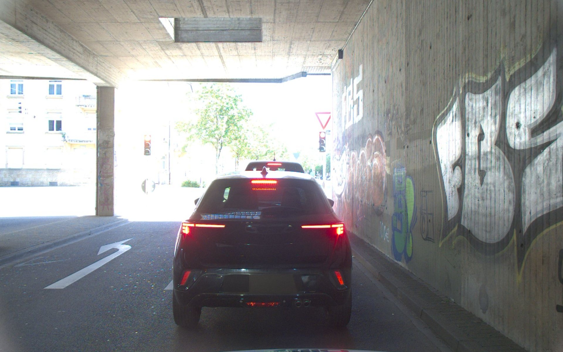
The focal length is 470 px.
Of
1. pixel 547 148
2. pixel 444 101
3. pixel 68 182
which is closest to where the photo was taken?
pixel 547 148

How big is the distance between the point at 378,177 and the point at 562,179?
5895 millimetres

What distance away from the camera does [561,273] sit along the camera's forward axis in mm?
3583

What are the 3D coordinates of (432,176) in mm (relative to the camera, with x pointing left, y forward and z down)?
(-1945, 6293, 41)

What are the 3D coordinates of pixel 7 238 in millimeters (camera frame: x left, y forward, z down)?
(5907, 10046, 1318)

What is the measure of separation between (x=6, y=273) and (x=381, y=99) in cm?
697

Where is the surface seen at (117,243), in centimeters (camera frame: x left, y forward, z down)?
(363, 1018, 144)

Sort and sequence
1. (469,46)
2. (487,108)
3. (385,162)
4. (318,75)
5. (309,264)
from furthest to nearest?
(318,75), (385,162), (469,46), (487,108), (309,264)

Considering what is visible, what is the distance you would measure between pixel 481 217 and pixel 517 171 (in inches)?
32.3

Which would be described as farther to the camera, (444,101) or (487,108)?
(444,101)

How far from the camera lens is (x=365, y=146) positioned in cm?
1061

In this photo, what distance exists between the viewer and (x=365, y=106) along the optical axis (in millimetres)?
10645

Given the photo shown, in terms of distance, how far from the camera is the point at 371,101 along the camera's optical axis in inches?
394

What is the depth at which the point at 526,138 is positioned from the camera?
409 cm

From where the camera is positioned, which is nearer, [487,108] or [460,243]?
[487,108]

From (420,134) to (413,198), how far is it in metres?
0.95

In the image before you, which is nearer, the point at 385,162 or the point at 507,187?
the point at 507,187

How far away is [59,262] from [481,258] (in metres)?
6.61

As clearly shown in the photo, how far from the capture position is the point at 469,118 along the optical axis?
5.24m

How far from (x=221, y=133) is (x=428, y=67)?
5158 cm

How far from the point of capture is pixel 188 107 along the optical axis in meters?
57.2

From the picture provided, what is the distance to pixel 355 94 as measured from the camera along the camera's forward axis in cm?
1175

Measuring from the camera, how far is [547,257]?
12.4 ft
